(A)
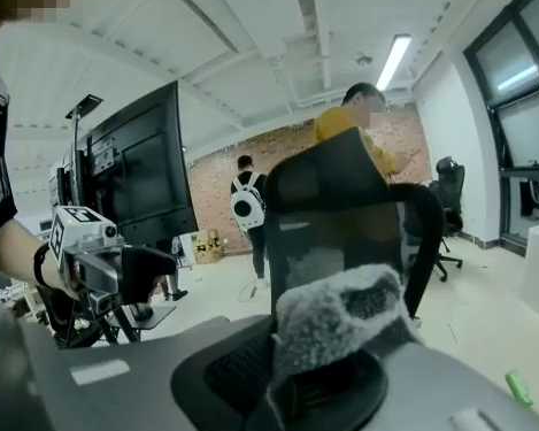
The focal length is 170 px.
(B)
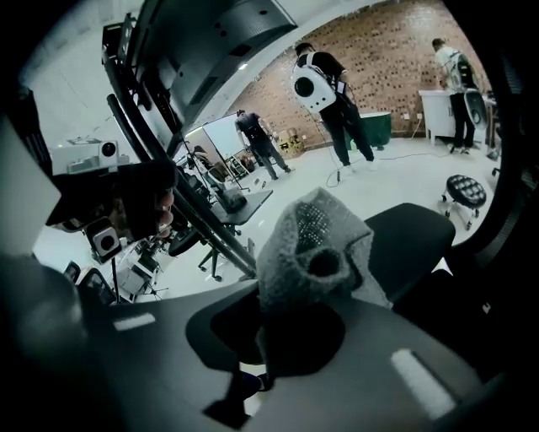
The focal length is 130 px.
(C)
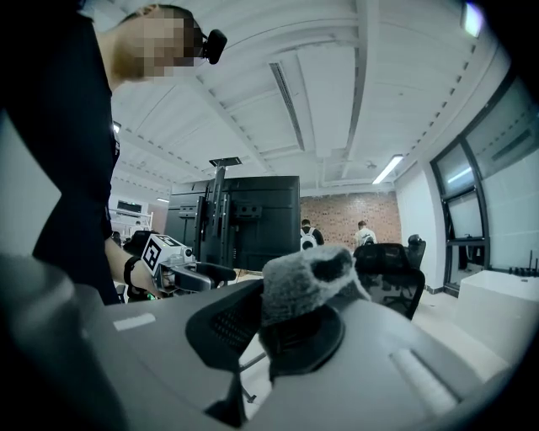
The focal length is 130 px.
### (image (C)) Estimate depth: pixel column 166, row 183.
Roughly 3.38 m.

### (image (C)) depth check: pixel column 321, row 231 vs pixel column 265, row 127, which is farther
The more distant is pixel column 321, row 231.

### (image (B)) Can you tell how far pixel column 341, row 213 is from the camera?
0.07 m or so.

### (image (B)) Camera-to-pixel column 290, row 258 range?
Maybe 0.07 m.

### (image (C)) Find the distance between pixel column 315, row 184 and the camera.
Looks like 3.57 m.

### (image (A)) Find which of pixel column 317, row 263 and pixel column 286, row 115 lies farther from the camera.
Pixel column 286, row 115, I'd say.

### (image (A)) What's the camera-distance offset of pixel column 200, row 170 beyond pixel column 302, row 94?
Around 1.25 m deeper.

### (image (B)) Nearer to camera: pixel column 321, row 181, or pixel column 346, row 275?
Pixel column 346, row 275 is nearer the lens.

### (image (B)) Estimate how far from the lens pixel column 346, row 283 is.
The camera is 0.07 m from pixel column 346, row 283.

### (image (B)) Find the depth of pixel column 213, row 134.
I'd estimate 2.35 m.

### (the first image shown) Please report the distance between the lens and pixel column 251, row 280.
I'd say 2.54 m.

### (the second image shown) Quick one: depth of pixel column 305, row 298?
About 0.06 m.

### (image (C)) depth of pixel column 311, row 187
3.70 m or so.

